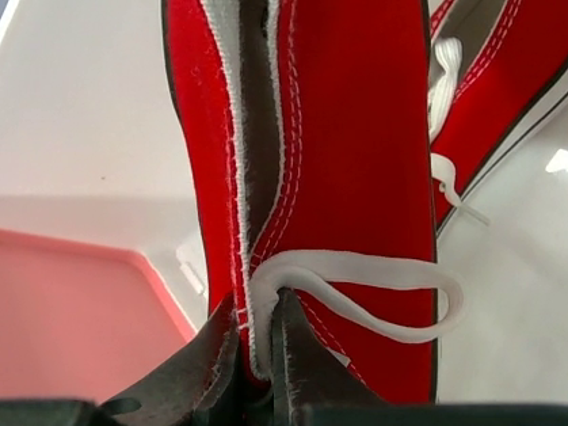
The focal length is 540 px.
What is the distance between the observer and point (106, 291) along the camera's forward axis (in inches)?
12.08

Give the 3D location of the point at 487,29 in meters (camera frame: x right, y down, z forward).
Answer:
(0.072, -0.065, 0.190)

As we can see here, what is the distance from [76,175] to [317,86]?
0.705ft

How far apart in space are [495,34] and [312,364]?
0.14 meters

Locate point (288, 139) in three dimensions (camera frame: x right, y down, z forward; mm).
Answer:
(1, -17, 123)

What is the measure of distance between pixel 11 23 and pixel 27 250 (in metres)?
0.12

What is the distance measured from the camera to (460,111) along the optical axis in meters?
0.19

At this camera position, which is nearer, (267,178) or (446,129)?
(267,178)

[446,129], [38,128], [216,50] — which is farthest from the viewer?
[38,128]

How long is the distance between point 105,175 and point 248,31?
221 millimetres

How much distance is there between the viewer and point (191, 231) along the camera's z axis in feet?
1.19

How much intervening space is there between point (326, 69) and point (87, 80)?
18.2cm

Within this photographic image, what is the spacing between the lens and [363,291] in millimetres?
153

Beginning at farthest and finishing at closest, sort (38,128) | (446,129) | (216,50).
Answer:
1. (38,128)
2. (446,129)
3. (216,50)

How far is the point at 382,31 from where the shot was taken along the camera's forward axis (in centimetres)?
13.0

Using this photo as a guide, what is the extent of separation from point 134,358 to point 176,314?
0.168 feet

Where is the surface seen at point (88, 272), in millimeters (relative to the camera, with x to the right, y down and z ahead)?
(-114, 34, 310)

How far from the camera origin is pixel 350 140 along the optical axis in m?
0.13

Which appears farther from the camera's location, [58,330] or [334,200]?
[58,330]

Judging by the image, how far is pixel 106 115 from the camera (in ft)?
0.93

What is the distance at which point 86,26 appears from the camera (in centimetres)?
24.9

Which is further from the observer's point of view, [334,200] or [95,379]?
[95,379]

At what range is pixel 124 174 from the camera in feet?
1.02
